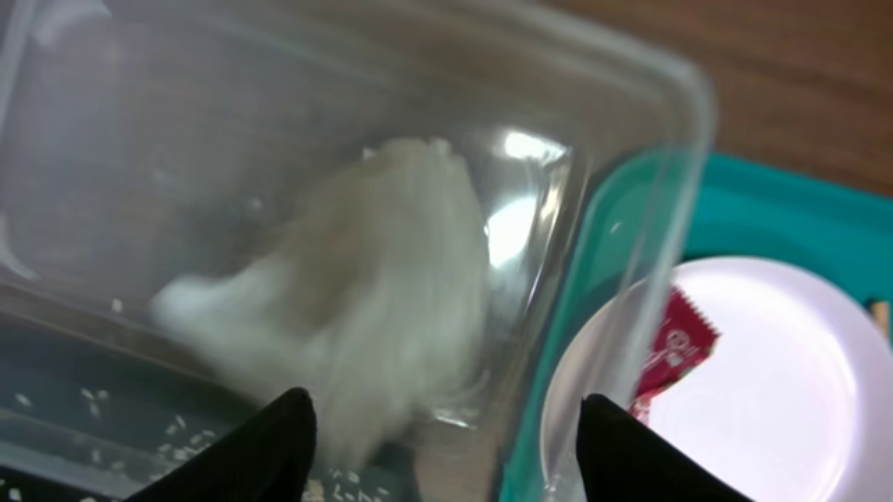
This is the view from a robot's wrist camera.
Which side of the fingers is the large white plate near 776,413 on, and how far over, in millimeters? 183 mm right, more or less.
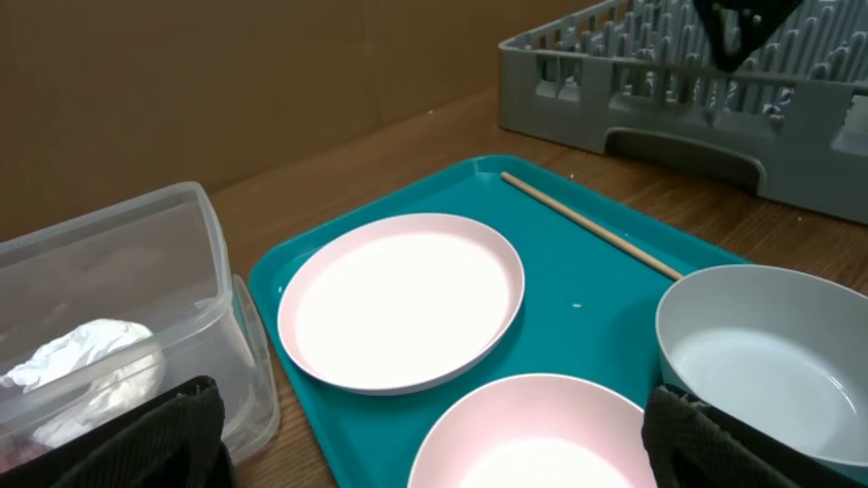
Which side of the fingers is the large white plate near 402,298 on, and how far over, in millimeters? 26 mm left, more or less.
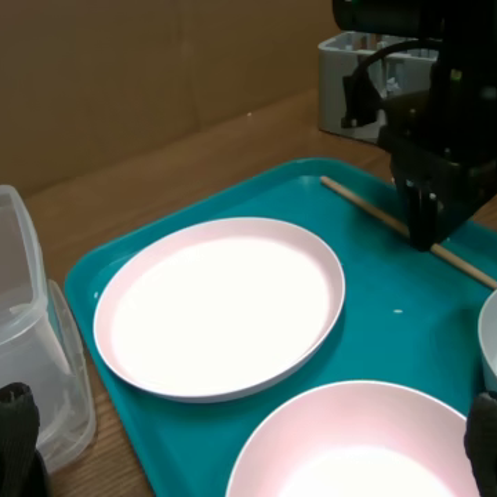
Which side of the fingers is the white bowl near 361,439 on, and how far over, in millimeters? 55 mm right, more or less.
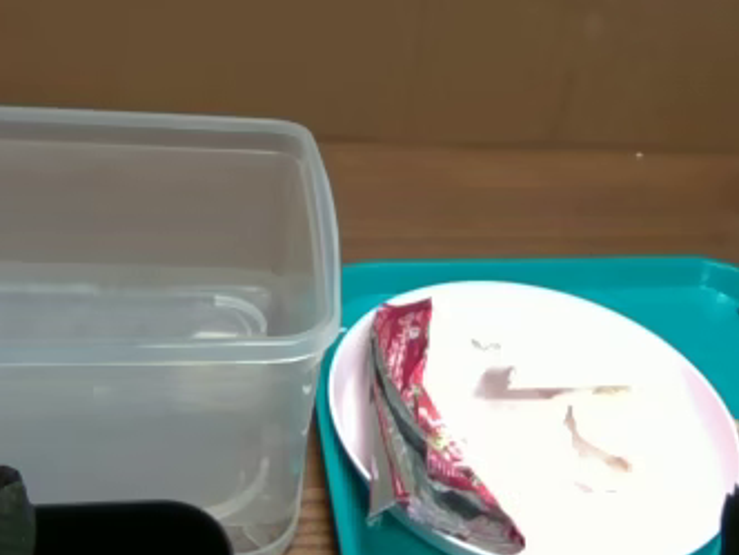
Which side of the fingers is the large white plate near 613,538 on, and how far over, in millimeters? 94 mm right, more or less.
